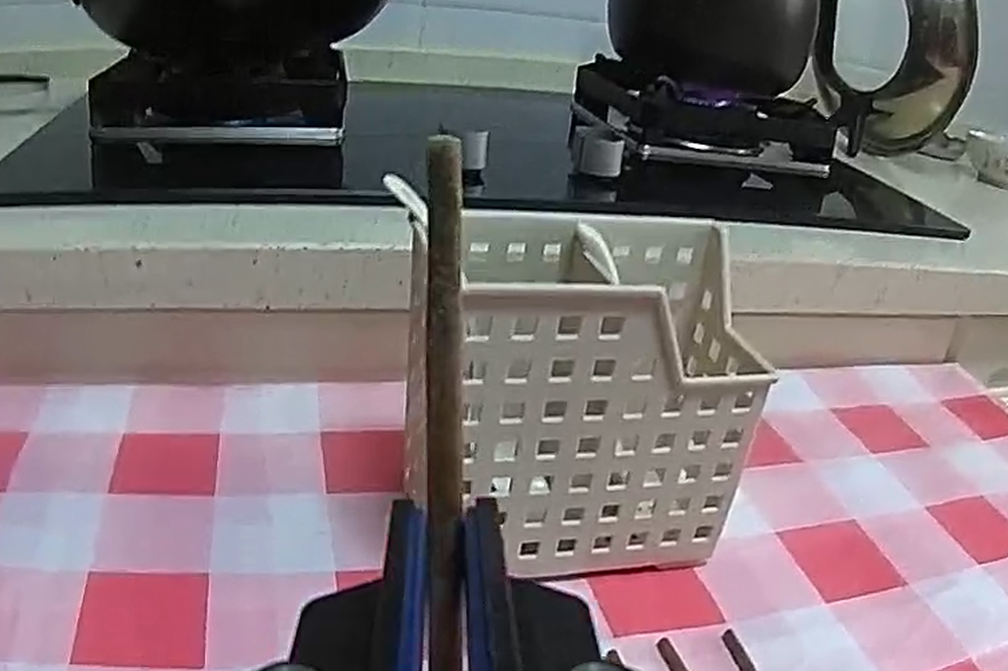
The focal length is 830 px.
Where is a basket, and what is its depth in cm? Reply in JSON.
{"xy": [617, 394], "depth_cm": 31.7}
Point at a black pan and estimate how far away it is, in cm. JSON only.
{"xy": [221, 8], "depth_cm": 58.4}
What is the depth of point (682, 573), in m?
0.372
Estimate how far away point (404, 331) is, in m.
0.498
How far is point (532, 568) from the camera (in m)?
0.354
